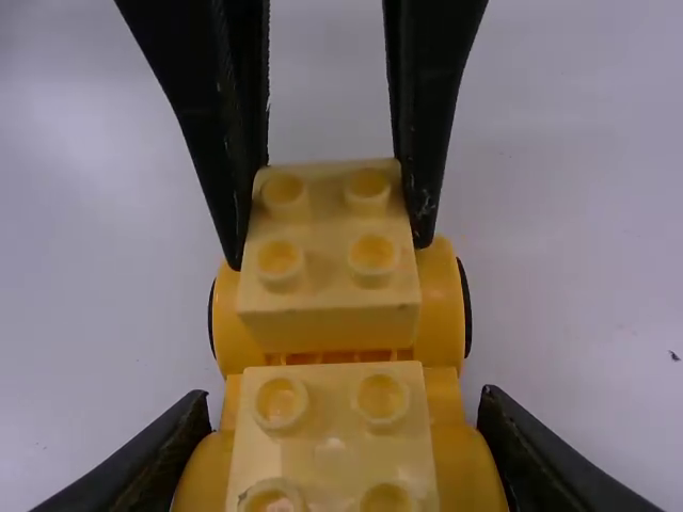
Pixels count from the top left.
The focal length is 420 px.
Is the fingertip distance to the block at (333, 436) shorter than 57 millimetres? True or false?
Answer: true
